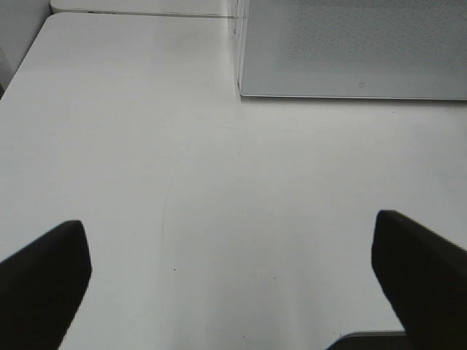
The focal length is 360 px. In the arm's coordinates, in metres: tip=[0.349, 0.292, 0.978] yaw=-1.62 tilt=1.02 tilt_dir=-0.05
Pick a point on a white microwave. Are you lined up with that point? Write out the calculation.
White microwave: at (352, 49)
Going straight down, the gripper lands: below the image
Offset right in the image: about 0.165 m
Offset up in the image: about 0.366 m
Image right, in the arm's axes = (cos(yaw), sin(yaw)) = (cos(-1.62), sin(-1.62)) = (-0.049, -0.999)
Image up, in the arm's axes = (-sin(yaw), cos(yaw)) = (0.999, -0.049)
Move = offset right * image right + offset up * image up = 0.165 * (-0.049, -0.999) + 0.366 * (0.999, -0.049) = (0.358, -0.183) m
Goal = tip + move = (0.349, 0.292) + (0.358, -0.183) = (0.707, 0.109) m
Distance to move = sqrt(0.358^2 + (-0.183)^2) = 0.402 m
Lined up (within 0.02 m)? 0.402 >= 0.02, so no
